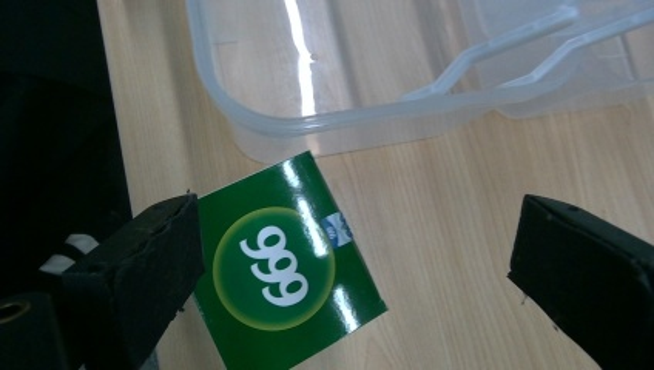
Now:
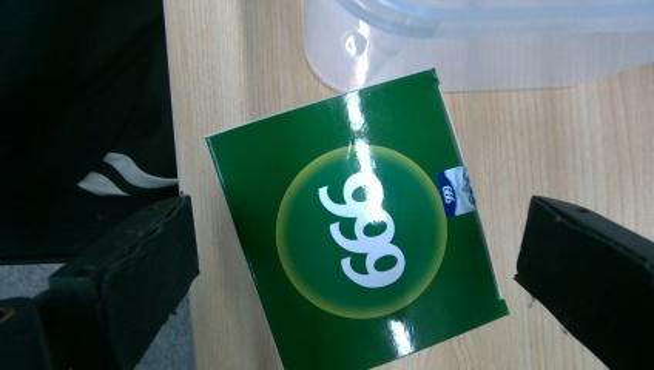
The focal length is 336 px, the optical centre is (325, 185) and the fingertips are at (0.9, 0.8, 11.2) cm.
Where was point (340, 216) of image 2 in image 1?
[257, 258]
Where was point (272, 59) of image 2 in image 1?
[207, 144]
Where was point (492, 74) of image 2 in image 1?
[378, 136]
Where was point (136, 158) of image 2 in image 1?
[97, 235]
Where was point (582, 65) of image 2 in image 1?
[443, 122]
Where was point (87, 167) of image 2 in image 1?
[49, 250]
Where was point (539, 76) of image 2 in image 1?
[413, 132]
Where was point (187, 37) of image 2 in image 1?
[136, 136]
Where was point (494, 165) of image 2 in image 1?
[392, 202]
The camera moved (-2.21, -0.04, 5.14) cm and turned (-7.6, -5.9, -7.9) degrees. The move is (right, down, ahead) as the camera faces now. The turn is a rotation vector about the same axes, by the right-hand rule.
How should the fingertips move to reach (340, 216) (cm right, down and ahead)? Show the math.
Match in image 1: (257, 258)
Lens distortion: small
With the camera's turn undone = (257, 258) rotated by (7.6, 5.9, 7.9) degrees = (287, 204)
Shift in x = 287 - 340 = -53 px
Pixels from centre = 287 - 325 = -38 px
Depth = (focal length · move right - pixels from centre · move ahead) / shift = (336 · (-2.21) - (-38) · 5.14) / (-53) = (-742.56 - (-195.32)) / (-53) = -547.24 / (-53) = 10.3 cm
Right of the camera = (x - centre x) · depth / focal length = (340 - 325) · 10.3 / 336 = 0.5 cm
Down from the camera = (y - centre y) · depth / focal length = (216 - 185) · 10.3 / 336 = 1.0 cm
From the fingertips = (right, down, depth) - fingertips = (0.5, 1.0, 10.3) - (0.9, 0.8, 11.2) = (-0.4, 0.2, -0.9) cm
Between the fingers? yes
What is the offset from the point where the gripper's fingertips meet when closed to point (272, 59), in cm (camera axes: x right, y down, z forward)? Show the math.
Match in image 1: (207, 144)
Lens distortion: small
With the camera's turn undone = (207, 144) rotated by (7.6, 5.9, 7.9) degrees = (252, 86)
Shift in y = 86 - 59 = 27 px
Pixels from centre = 86 - 185 = -99 px
Depth = (focal length · move down - pixels from centre · move ahead) / shift = (336 · (-0.04) - (-99) · 5.14) / 27 = (-13.44 - (-508.86)) / 27 = 495.42 / 27 = 18.3 cm
Right of the camera = (x - centre x) · depth / focal length = (272 - 325) · 18.3 / 336 = -2.9 cm
Down from the camera = (y - centre y) · depth / focal length = (59 - 185) · 18.3 / 336 = -6.9 cm
From the fingertips = (right, down, depth) - fingertips = (-2.9, -6.9, 18.3) - (0.9, 0.8, 11.2) = (-3.8, -7.7, 7.1) cm
Between the fingers? no
